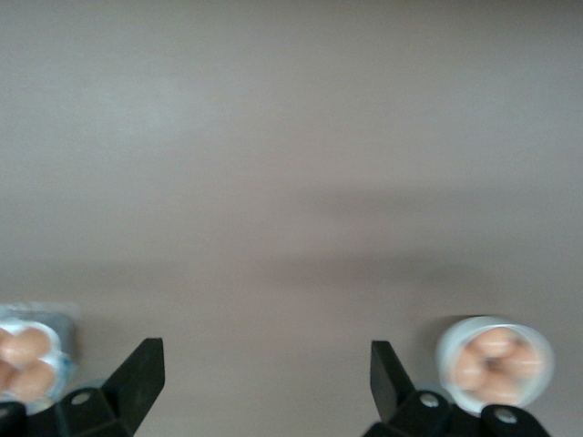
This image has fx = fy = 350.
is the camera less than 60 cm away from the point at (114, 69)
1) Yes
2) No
1
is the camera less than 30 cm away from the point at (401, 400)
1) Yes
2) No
1
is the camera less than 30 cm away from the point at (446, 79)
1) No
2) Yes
1
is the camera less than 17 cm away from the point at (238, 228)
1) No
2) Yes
1
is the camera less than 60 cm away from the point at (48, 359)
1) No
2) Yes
2
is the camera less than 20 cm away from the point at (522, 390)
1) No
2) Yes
1
